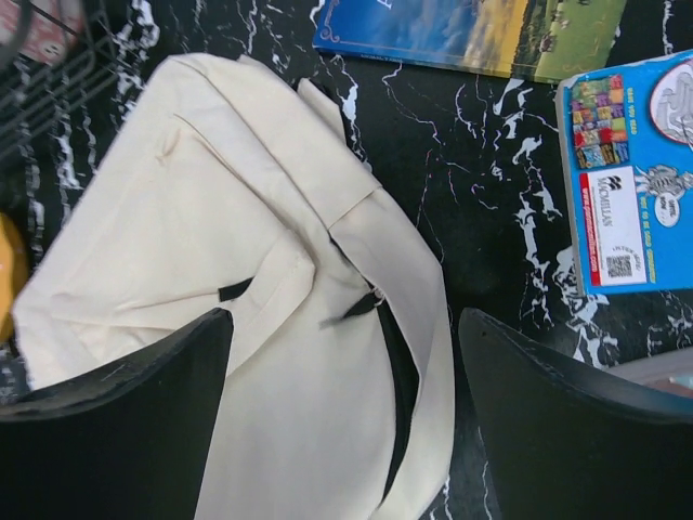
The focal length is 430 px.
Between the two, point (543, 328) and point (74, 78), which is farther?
point (74, 78)

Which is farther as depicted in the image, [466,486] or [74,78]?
[74,78]

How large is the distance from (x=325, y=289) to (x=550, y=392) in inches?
8.83

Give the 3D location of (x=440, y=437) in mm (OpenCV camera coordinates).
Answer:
(56, 108, 264)

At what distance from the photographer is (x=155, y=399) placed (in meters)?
0.091

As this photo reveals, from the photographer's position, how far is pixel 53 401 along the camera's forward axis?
0.072m

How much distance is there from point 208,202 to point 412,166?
0.161 m

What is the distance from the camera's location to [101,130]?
430 mm

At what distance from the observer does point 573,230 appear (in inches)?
10.10

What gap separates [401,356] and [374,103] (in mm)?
191

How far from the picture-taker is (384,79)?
323mm

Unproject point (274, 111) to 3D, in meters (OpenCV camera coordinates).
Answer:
(-0.058, -0.116, 0.321)

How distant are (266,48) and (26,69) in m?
0.318

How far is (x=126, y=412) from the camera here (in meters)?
0.080

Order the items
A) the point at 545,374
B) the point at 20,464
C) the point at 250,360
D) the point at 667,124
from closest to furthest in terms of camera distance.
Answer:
the point at 20,464 < the point at 545,374 < the point at 667,124 < the point at 250,360

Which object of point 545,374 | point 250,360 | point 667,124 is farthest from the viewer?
point 250,360

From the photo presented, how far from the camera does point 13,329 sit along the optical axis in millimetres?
463

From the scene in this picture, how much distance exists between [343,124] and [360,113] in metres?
0.015

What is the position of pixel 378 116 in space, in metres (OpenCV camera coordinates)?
(0.021, -0.113, 0.323)

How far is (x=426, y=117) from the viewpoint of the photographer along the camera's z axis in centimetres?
31.0

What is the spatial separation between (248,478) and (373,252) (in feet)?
0.642

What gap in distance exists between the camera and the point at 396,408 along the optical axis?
0.271 meters

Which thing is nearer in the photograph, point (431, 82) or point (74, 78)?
point (431, 82)
